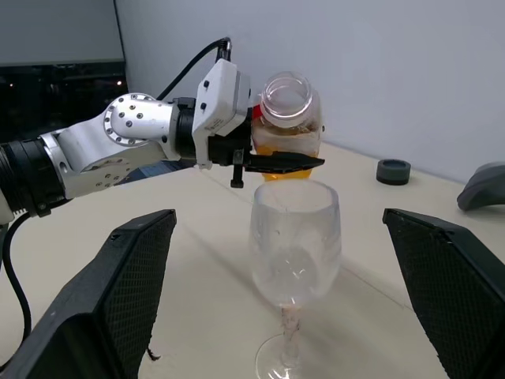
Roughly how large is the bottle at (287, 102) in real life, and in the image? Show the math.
Actual size ≈ 6.7 cm
Edge pixels: (286, 151), (288, 72)
Size in the image = √((288 − 286)² + (151 − 72)²) = 79 px
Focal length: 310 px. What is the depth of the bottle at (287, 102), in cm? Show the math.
Distance from the camera = focal length × actual size / size in the image = 310 × 6.7 / 79 = 26.3 cm
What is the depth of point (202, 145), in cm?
27.3
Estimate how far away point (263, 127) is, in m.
0.270
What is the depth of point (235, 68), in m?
0.243
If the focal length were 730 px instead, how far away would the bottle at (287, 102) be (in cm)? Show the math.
Distance from the camera = focal length × actual size / size in the image = 730 × 6.7 / 79 = 61.9 cm
